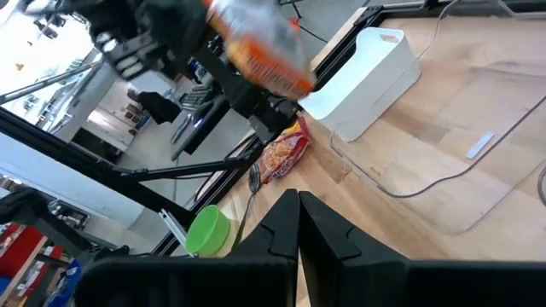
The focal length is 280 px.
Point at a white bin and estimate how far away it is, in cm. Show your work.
Location: (380, 72)
Edges: (321, 122), (405, 38)
Size in the image = √((405 - 321)² + (122 - 38)²) = 119 px
Real size ≈ 18.0 cm
Distance from the camera = focal length · real size / size in the image = 280 · 18.0 / 119 = 42.4 cm
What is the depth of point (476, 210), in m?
0.29
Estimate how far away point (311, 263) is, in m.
0.08
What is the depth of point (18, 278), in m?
2.36
